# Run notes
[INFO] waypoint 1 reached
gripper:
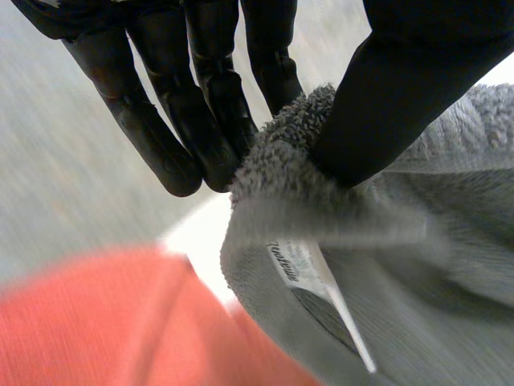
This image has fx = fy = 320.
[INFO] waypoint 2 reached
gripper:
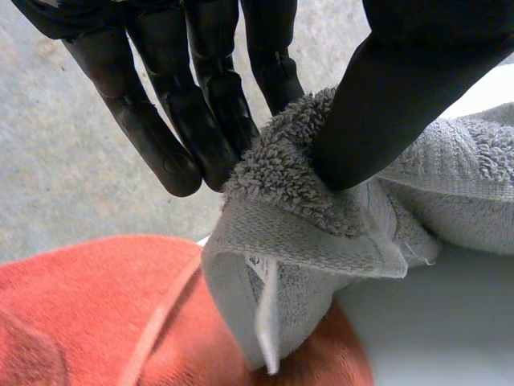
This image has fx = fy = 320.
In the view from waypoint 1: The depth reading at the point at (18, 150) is 18.7 inches.
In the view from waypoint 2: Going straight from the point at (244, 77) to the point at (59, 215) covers 16.6 inches.
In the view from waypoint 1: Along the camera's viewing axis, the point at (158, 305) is 9.4 inches out.
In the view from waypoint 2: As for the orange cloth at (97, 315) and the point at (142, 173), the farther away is the point at (142, 173).
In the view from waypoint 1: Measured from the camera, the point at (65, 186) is 20.3 inches away.
